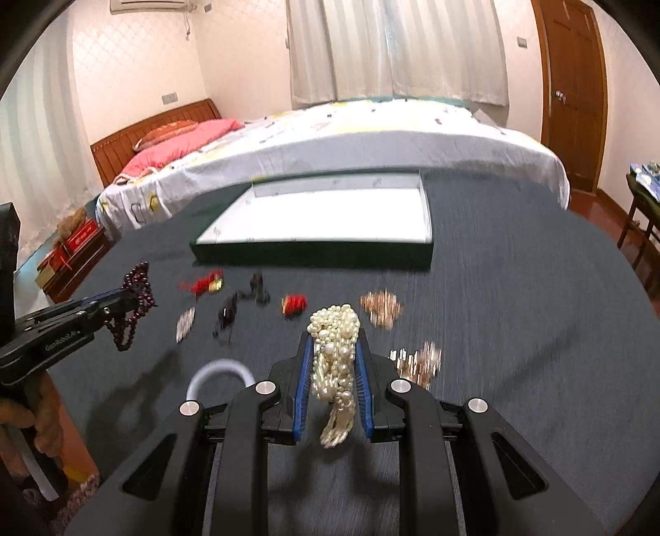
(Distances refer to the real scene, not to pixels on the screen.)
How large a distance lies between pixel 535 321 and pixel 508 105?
2.068 metres

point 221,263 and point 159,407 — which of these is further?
point 221,263

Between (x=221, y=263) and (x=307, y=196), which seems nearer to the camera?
(x=221, y=263)

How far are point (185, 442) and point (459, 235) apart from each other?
337mm

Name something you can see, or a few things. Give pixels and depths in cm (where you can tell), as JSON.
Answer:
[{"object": "bench", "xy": [516, 309], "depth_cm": 19.7}, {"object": "pearl strand", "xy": [335, 330]}]

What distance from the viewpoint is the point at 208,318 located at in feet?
0.843

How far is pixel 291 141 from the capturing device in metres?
0.598

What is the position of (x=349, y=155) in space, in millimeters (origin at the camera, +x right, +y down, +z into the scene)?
(40, -293, 564)

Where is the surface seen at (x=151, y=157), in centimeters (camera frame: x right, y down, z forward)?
(-99.2, -64.8, 100.1)

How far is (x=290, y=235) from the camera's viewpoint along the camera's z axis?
0.350m

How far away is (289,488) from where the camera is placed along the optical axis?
0.405 ft

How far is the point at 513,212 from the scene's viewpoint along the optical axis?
12.93 inches

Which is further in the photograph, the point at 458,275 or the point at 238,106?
the point at 238,106

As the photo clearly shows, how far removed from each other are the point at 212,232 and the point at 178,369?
240mm

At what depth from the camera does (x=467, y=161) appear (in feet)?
1.585

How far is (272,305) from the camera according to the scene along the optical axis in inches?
10.11

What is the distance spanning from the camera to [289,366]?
3.55 inches

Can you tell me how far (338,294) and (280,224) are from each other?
0.182 m
